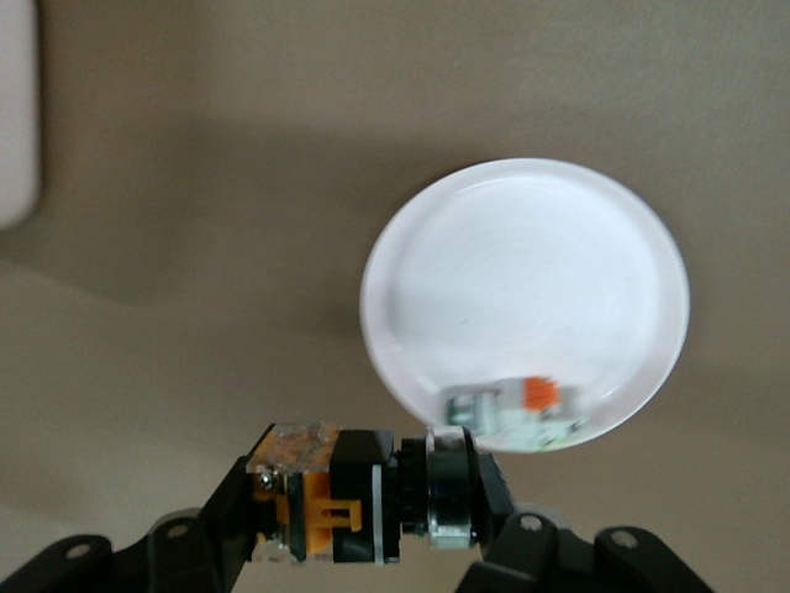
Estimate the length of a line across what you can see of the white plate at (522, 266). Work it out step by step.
Actual span: about 18.4 cm
Edges: (366, 267), (685, 331)
Span in pixels = sqrt((685 - 366)^2 + (331 - 267)^2) = 325 px
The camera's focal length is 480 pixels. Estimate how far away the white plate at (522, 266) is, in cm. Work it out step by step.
Depth = focal length * actual span / span in pixels = 480 * 18.4 / 325 = 27.2 cm
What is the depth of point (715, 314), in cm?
27.0
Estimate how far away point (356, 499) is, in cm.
12.3
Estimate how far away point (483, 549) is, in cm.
13.1
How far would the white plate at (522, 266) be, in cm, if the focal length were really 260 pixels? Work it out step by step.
Depth = focal length * actual span / span in pixels = 260 * 18.4 / 325 = 14.7 cm
